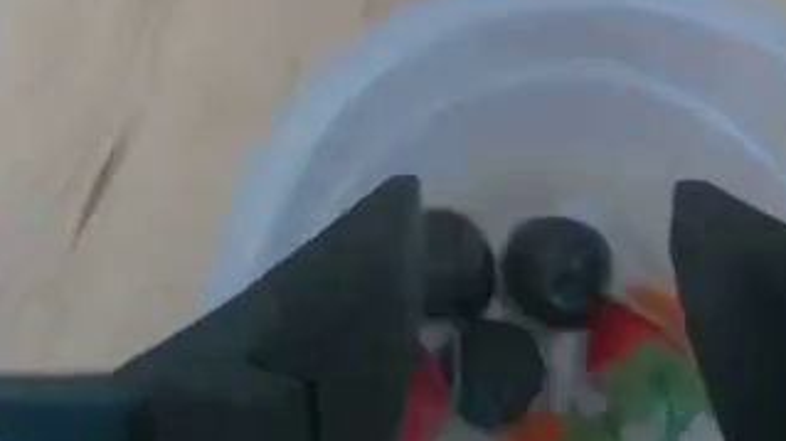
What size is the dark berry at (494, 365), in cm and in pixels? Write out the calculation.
Real size ≈ 1.9 cm
Edges: (482, 322), (510, 422)
Size in pixels = √((510 - 482)² + (422 - 322)²) = 104 px
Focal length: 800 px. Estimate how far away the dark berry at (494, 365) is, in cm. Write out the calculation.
Distance = focal length × real size / size in pixels = 800 × 1.9 / 104 = 14.6 cm
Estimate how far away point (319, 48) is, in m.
0.204
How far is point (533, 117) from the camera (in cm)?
13.3
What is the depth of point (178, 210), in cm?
18.9
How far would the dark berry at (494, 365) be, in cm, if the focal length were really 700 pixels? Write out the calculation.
Distance = focal length × real size / size in pixels = 700 × 1.9 / 104 = 12.8 cm
